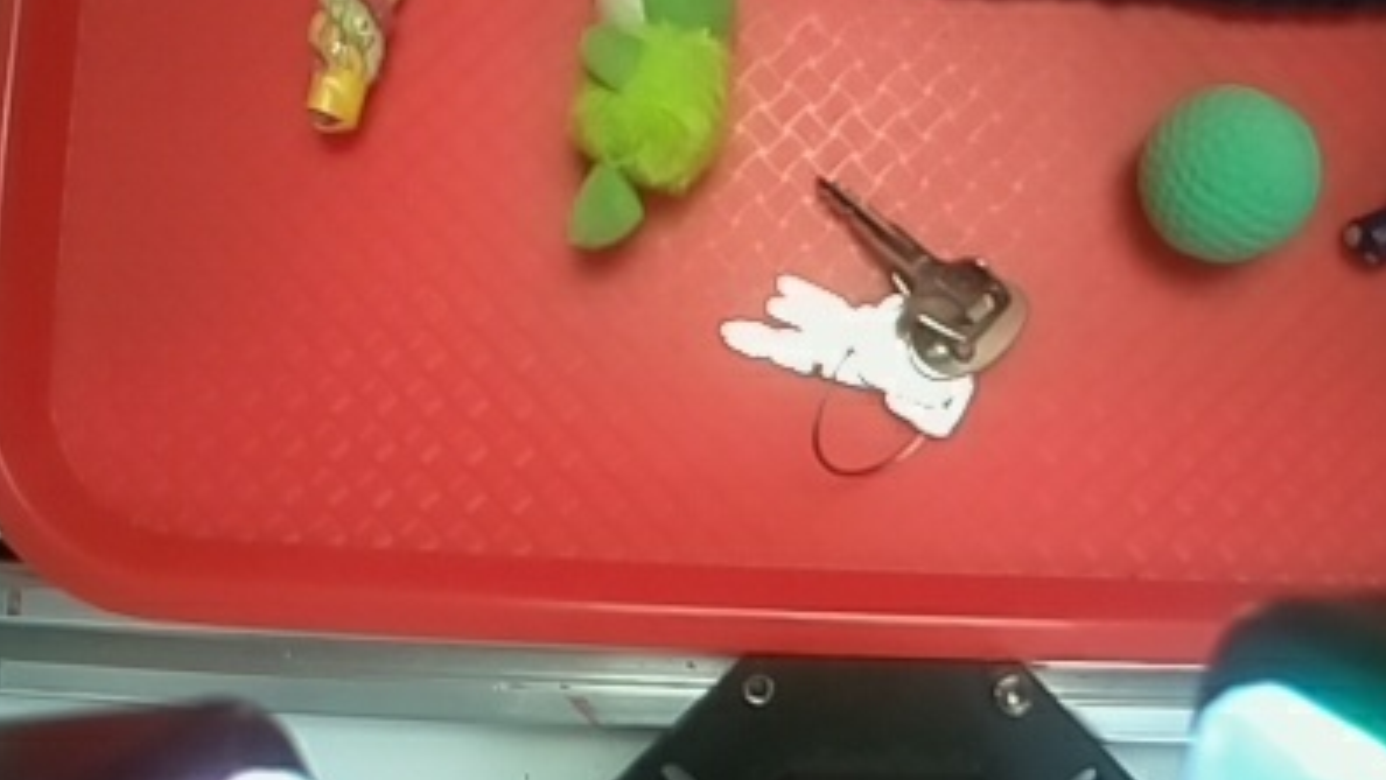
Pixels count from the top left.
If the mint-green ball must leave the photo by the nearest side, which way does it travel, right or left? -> right
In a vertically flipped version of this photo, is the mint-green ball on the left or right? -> right
